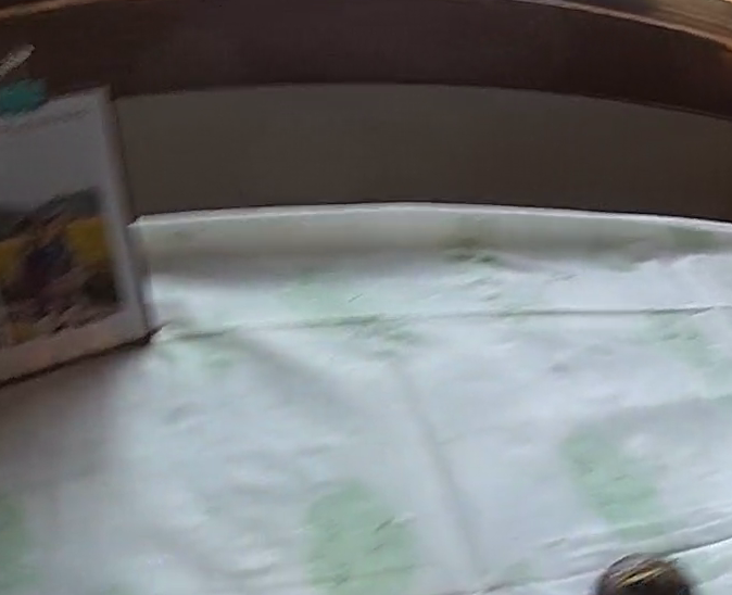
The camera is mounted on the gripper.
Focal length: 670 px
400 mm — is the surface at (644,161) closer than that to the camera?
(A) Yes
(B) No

B

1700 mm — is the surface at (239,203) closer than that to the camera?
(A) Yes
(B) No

A

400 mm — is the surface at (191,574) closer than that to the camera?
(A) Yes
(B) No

A

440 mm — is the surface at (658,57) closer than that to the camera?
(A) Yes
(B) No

B

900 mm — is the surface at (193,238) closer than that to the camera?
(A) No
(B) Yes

B

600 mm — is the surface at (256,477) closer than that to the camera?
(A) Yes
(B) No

A

